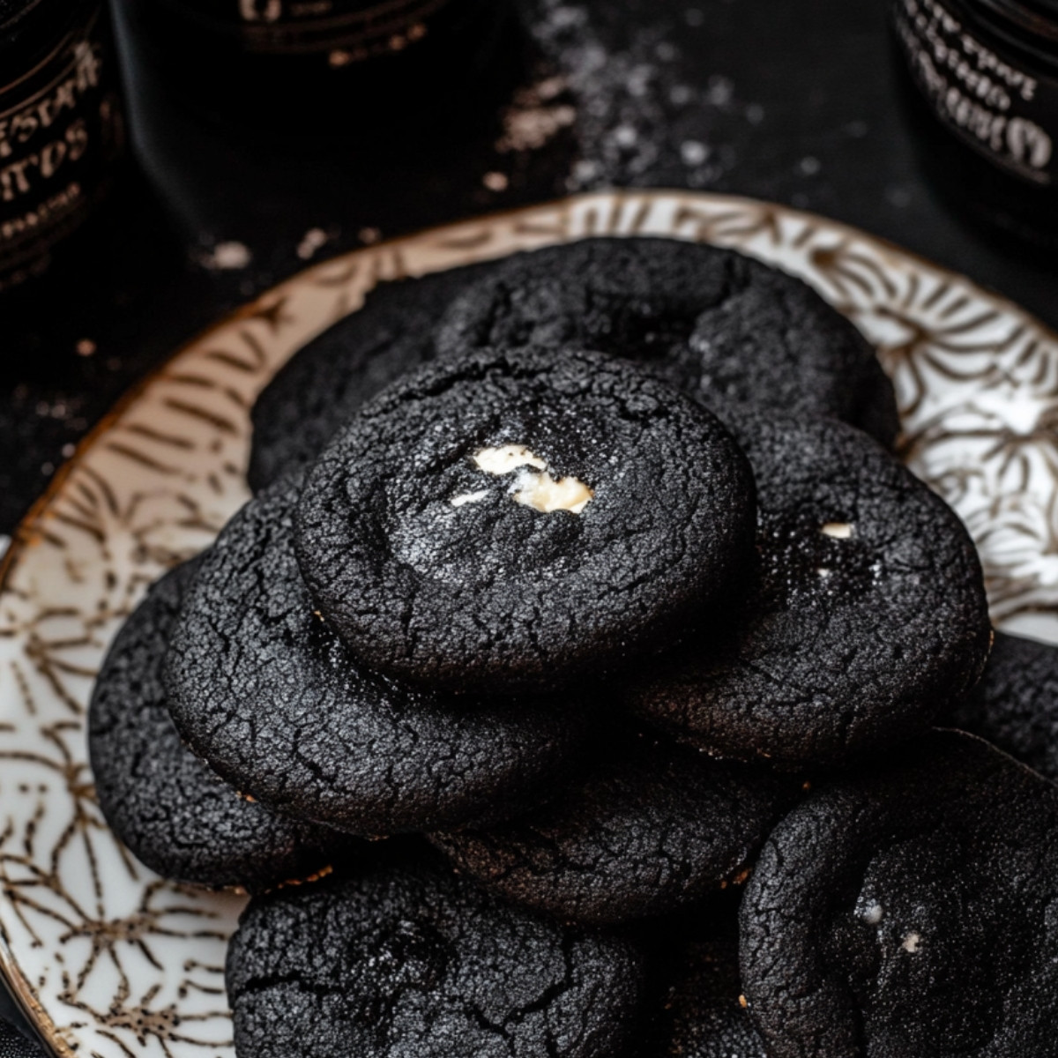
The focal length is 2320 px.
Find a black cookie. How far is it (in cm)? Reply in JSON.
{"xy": [523, 520], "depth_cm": 36.2}
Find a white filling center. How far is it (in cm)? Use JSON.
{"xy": [528, 481], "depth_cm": 36.7}
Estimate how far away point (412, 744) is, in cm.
35.7
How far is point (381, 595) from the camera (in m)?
0.357
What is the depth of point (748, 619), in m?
0.370
